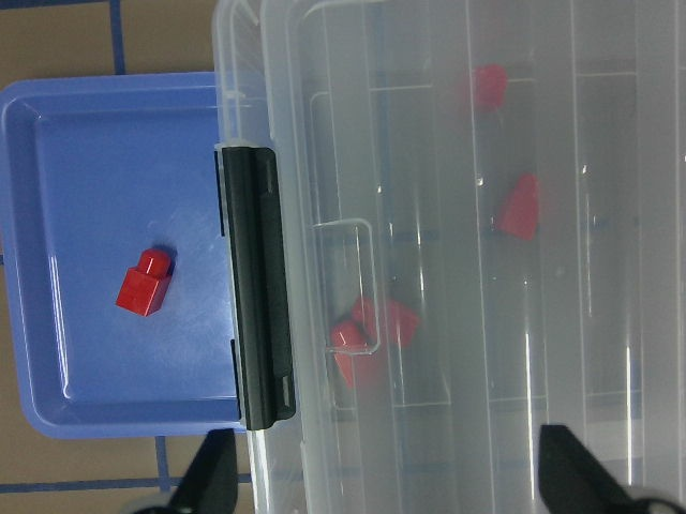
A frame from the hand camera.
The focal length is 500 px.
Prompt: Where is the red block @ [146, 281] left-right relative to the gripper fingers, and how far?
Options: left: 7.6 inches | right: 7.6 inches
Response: left: 7.6 inches

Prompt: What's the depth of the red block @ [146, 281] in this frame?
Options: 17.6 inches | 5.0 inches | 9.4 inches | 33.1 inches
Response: 17.6 inches

